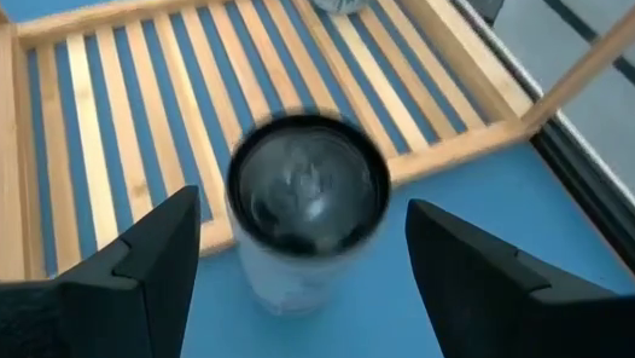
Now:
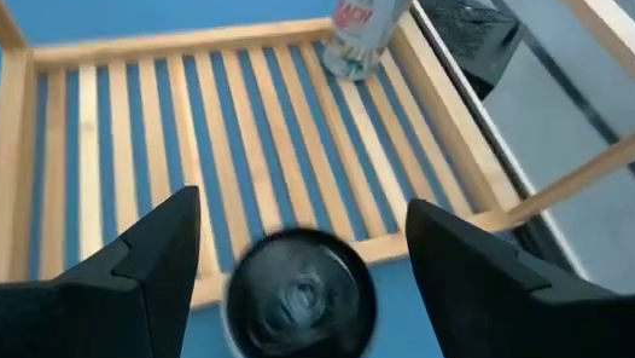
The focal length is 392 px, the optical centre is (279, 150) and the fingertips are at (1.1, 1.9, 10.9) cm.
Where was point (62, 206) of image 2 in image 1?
[68, 173]
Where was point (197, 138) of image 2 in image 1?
[194, 90]
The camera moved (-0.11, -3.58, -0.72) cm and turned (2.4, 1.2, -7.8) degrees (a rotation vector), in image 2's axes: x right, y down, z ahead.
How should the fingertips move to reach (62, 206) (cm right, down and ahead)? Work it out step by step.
In image 1: (68, 173)
Lens distortion: small
With the camera's turn undone = (68, 173) rotated by (-2.4, -1.2, 7.8) degrees = (55, 160)
Parallax in y = 160 − 206 = -46 px
Pixels from centre = 160 − 150 = 10 px
Depth = (focal length × move down − pixels from centre × move ahead) / parallax = (392 × (-3.58) − 10 × (-0.72)) / (-46) = (-1403.36 − (-7.2)) / (-46) = -1396.16 / (-46) = 30.4 cm
Right of the camera ≈ -17.0 cm
Down from the camera ≈ 4.4 cm
From the fingertips = (right, down, depth) − fingertips = (-17.0, 4.4, 30.4) − (1.1, 1.9, 10.9) = (-18.1, 2.5, 19.5) cm
Between the fingers? no
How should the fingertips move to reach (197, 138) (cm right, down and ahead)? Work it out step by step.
In image 1: (194, 90)
Lens distortion: small
With the camera's turn undone = (194, 90) rotated by (-2.4, -1.2, 7.8) degrees = (194, 95)
Parallax in y = 95 − 138 = -43 px
Pixels from centre = 95 − 150 = -55 px
Depth = (focal length × move down − pixels from centre × move ahead) / parallax = (392 × (-3.58) − (-55) × (-0.72)) / (-43) = (-1403.36 − 39.6) / (-43) = -1442.96 / (-43) = 33.6 cm
Right of the camera = (x − centre x) × depth / focal length = (197 − 279) × 33.6 / 392 = -7.0 cm
Down from the camera = (y − centre y) × depth / focal length = (138 − 150) × 33.6 / 392 = -1.0 cm
From the fingertips = (right, down, depth) − fingertips = (-7.0, -1.0, 33.6) − (1.1, 1.9, 10.9) = (-8.1, -2.9, 22.7) cm
Between the fingers? no
